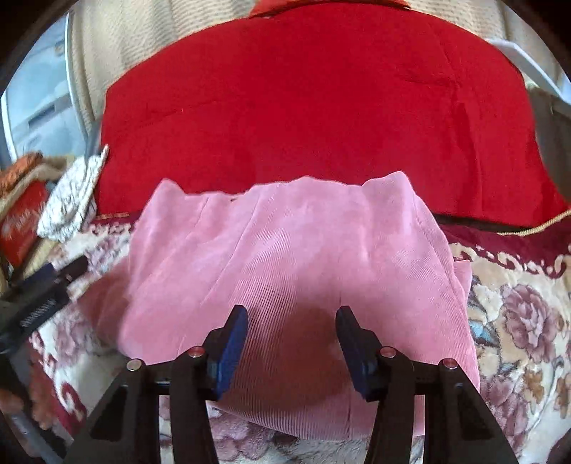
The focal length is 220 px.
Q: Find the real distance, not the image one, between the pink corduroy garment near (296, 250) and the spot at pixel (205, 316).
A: 91 mm
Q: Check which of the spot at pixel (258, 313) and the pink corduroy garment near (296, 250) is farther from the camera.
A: the pink corduroy garment near (296, 250)
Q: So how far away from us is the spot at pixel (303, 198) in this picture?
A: 241 mm
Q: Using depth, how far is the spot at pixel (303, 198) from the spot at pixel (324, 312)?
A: 144 mm
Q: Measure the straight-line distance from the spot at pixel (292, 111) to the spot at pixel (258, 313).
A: 360 mm
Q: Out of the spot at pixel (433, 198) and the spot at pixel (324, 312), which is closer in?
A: the spot at pixel (324, 312)
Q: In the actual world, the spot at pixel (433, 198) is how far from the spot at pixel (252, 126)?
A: 350 mm
